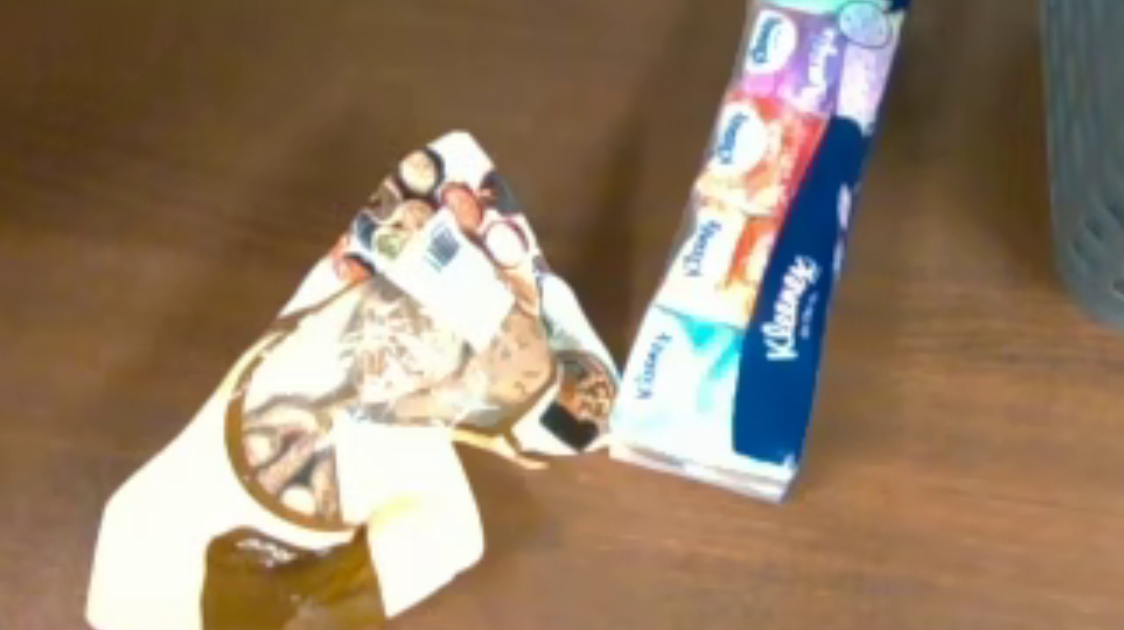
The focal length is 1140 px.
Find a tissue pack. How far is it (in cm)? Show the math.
Pixel: (768, 218)
Edge pixels: (691, 189), (850, 231)
Apparent size = sqrt((850 - 691)**2 + (231 - 189)**2) = 164 px
Real size ~ 6.8 cm
Depth = focal length * real size / apparent size = 1140 * 6.8 / 164 = 47.3 cm
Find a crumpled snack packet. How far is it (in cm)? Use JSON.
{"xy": [369, 393], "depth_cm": 43.9}
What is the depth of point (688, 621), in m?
0.450
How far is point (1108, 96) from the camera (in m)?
0.416
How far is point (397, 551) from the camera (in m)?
0.437
